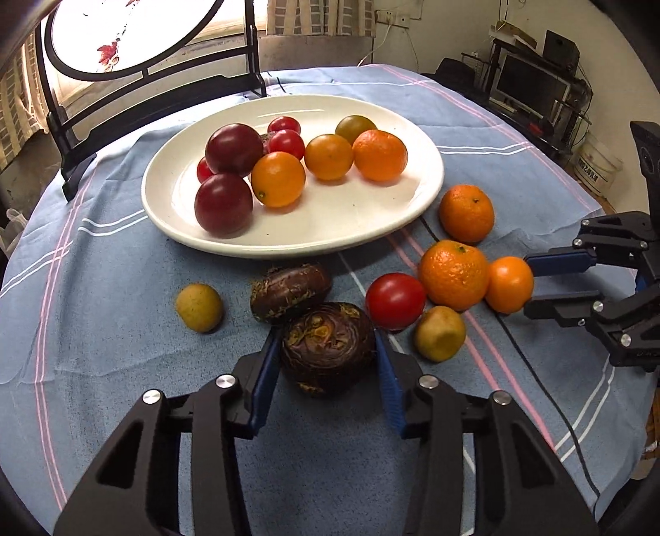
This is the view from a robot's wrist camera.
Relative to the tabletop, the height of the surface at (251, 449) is 0.0 cm.
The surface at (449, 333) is 2.0 cm above the tabletop.
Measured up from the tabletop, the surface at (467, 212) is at 2.5 cm.
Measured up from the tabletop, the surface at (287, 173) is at 3.3 cm.
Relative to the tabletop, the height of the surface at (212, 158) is 4.7 cm.
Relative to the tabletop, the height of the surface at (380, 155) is 3.3 cm.
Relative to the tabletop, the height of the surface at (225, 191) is 3.7 cm.
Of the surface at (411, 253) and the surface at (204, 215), the surface at (204, 215) is higher.
